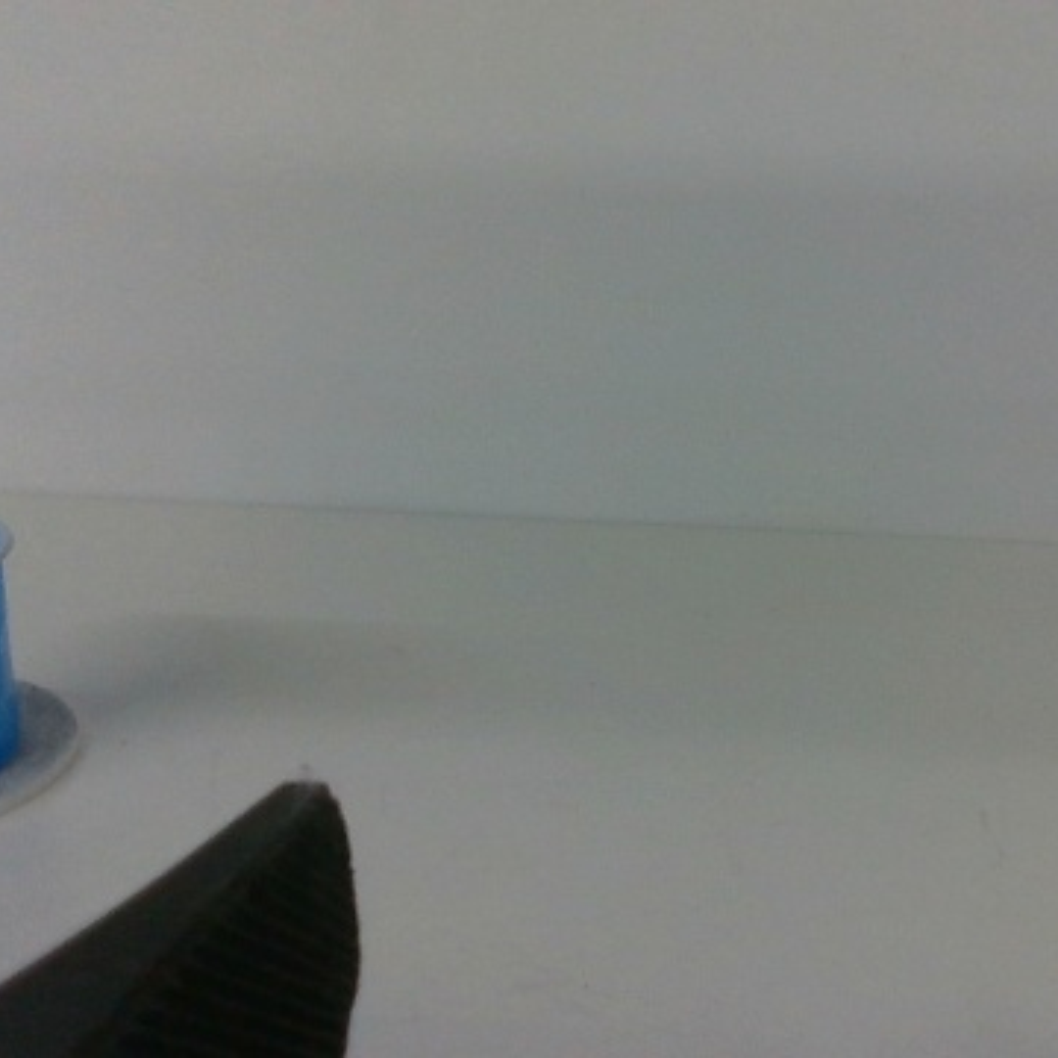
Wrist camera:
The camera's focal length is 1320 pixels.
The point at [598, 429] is 5.1 centimetres above the table.
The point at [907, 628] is 0.0 centimetres above the table.
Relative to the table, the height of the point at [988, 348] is 9.8 centimetres.
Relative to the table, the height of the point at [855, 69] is 21.7 centimetres.
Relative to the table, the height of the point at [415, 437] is 4.2 centimetres.
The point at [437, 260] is 13.0 centimetres above the table.
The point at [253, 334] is 9.1 centimetres above the table.
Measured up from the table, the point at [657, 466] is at 3.3 centimetres.
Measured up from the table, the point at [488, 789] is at 0.0 centimetres.
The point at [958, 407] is 6.9 centimetres above the table.
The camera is 26.0 centimetres above the table.
